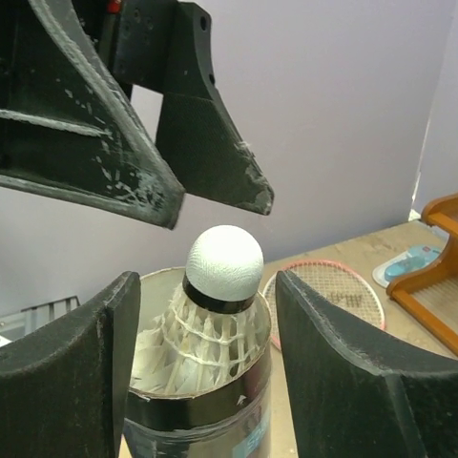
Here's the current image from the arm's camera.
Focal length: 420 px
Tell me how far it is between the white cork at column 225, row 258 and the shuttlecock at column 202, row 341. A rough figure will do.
Around 3 cm
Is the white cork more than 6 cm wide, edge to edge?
Nope
